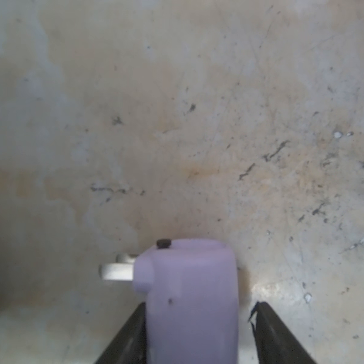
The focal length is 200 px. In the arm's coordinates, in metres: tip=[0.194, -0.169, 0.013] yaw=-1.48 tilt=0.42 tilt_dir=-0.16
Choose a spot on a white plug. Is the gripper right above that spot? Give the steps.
White plug: pixel (117, 272)
Where the gripper would land: (198, 308)
Offset right in the image: about -0.038 m
Offset up in the image: about 0.015 m
Image right, in the arm's axes = (cos(yaw), sin(yaw)) = (cos(-1.48), sin(-1.48)) = (0.091, -0.996)
Image up, in the arm's axes = (-sin(yaw), cos(yaw)) = (0.996, 0.091)
Move = offset right * image right + offset up * image up = -0.038 * (0.091, -0.996) + 0.015 * (0.996, 0.091) = (0.011, 0.039) m
New position = tip + move = (0.194, -0.169) + (0.011, 0.039) = (0.205, -0.130) m
Distance to move = sqrt(0.011^2 + 0.039^2) = 0.041 m
Lined up (within 0.02 m)? 0.041 >= 0.02, so no
